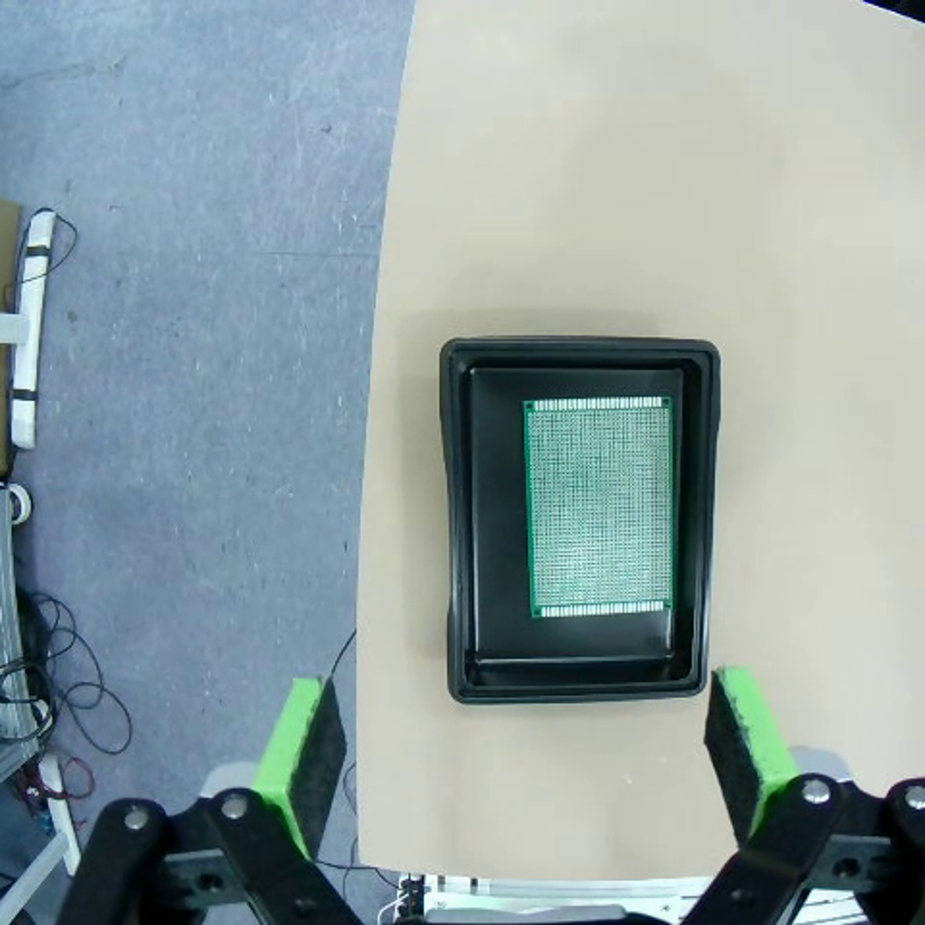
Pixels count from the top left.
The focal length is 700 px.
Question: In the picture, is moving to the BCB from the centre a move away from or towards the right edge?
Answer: towards

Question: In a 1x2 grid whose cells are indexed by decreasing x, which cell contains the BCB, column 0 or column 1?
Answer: column 0

